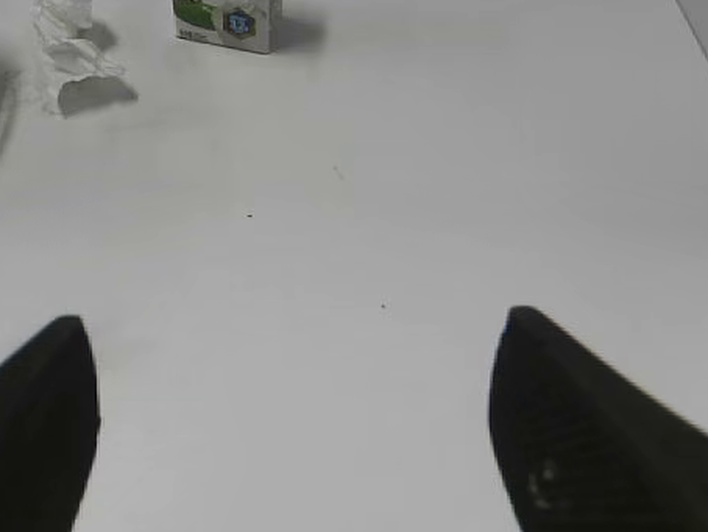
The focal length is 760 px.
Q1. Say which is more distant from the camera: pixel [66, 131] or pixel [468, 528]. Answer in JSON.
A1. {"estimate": "pixel [66, 131]"}

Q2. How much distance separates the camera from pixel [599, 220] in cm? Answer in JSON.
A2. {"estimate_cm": 41.0}

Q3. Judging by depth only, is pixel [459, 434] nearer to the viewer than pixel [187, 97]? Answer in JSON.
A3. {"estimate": true}

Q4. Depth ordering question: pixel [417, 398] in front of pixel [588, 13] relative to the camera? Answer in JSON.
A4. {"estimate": true}

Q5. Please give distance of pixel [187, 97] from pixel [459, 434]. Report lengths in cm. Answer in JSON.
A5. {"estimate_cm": 25.5}

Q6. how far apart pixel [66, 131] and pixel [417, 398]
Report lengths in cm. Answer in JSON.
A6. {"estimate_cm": 25.6}

